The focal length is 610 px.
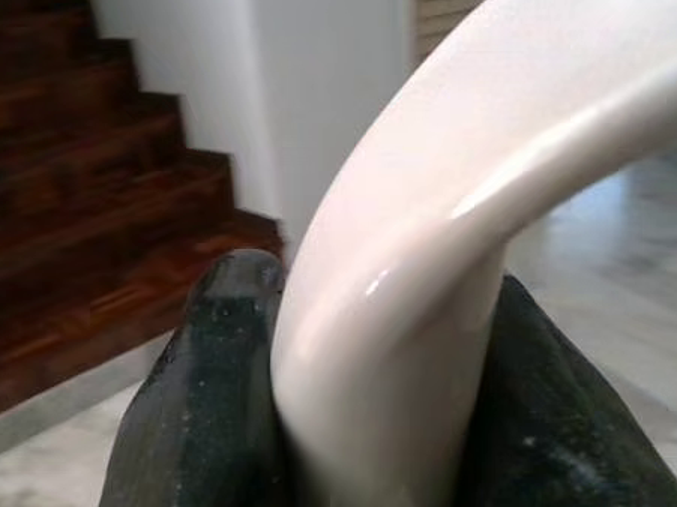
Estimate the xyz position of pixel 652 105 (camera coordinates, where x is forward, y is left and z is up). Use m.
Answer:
(0.069, -0.033, 0.016)

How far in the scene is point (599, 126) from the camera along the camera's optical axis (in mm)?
72

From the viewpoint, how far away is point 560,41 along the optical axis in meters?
0.08

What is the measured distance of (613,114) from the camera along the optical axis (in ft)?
0.23

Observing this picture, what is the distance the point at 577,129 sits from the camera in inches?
2.87

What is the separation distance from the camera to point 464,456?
0.223 feet

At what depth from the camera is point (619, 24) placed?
71 mm

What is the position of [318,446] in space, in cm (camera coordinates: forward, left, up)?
(6.3, 0.2, -2.0)

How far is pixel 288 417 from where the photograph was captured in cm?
6.4

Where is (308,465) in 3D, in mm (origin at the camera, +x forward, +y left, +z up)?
(65, 3, -23)

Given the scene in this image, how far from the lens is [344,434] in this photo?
2.42 inches

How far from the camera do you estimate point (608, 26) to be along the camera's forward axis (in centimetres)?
7.1
